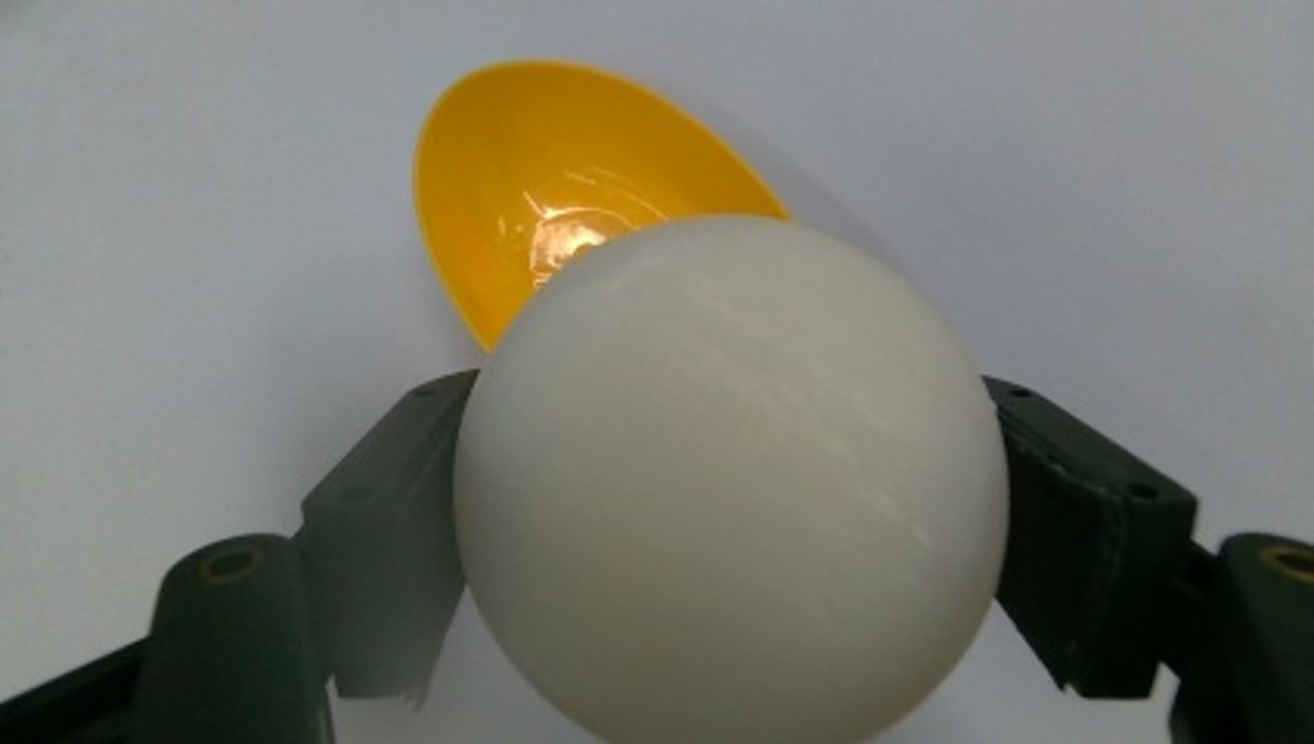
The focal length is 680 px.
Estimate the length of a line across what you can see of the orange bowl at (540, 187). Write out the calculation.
Real span ≈ 7.3 cm
Opposite edges: (424, 236), (689, 116)
Apparent span = √((689 - 424)² + (236 - 116)²) = 291 px
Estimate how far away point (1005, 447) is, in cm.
8.1
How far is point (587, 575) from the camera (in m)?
0.070
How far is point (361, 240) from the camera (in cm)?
22.3
